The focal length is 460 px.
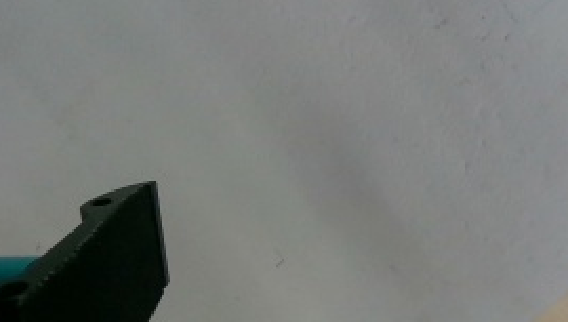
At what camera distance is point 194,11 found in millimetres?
198

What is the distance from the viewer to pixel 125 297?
0.086 metres

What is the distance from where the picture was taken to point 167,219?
0.211m

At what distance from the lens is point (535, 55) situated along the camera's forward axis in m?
0.195

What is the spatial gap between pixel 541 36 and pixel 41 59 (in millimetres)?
217

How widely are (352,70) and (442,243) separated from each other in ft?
0.296

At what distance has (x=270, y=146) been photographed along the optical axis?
20.5 cm

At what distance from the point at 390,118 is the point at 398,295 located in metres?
0.084

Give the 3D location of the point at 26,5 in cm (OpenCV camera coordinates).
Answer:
(-10.6, -6.4, 20.1)

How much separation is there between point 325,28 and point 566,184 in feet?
0.437

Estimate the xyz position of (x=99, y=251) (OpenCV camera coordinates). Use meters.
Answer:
(-0.030, 0.015, 0.078)

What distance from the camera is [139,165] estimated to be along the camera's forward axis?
0.208 meters

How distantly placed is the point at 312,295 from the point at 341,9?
130 mm

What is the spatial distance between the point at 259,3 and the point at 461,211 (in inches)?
5.10

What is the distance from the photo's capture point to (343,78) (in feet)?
0.655

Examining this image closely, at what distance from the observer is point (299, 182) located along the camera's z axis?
206mm

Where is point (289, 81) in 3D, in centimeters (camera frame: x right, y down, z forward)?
(0.3, -3.5, 20.1)

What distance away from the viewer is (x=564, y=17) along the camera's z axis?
192 millimetres
